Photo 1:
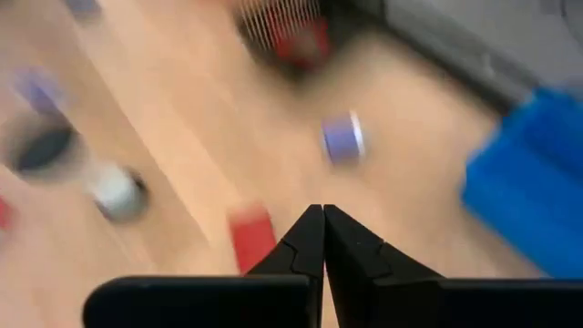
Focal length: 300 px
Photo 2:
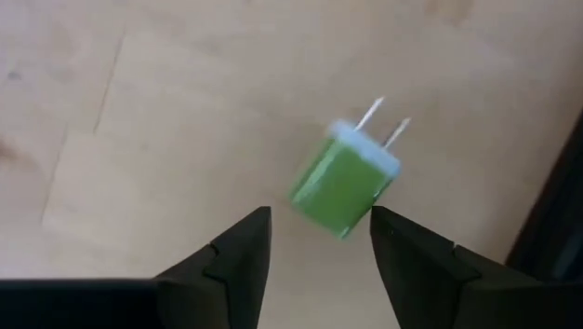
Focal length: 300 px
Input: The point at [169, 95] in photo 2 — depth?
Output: That's 12.5 cm.
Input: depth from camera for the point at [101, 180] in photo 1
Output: Approximately 25.6 cm.
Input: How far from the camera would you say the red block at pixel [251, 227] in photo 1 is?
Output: Looks like 24.3 cm.
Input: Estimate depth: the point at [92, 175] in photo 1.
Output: Estimated at 29.2 cm.
